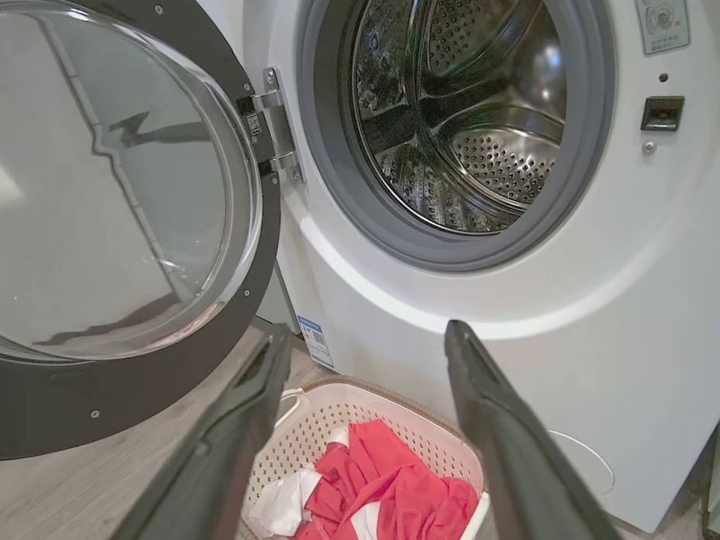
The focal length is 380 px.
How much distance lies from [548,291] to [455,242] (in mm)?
113

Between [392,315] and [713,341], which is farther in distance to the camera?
[392,315]

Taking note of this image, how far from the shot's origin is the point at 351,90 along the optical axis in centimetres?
48.7

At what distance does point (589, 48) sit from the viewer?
0.25 m

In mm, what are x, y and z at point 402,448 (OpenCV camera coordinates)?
(58, 246, 514)

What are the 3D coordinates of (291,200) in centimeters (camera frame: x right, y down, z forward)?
(-10.0, -9.9, 55.0)

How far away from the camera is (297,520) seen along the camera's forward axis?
461 mm

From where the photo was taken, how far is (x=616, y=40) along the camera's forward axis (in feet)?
0.79

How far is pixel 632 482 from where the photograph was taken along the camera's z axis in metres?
0.40

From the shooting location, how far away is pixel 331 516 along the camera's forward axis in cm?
45.2

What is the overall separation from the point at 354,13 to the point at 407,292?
33.3 cm

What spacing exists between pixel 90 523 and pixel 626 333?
2.579 feet

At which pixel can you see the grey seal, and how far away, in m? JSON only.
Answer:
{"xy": [334, 195], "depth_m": 0.500}

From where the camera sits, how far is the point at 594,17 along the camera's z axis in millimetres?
242

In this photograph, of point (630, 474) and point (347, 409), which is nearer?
point (630, 474)

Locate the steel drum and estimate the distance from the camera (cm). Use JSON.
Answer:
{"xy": [473, 133], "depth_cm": 71.6}

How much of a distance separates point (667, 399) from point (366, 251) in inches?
13.96

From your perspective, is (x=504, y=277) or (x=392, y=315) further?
(x=392, y=315)

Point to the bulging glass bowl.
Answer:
(56, 178)

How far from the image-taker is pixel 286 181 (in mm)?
540
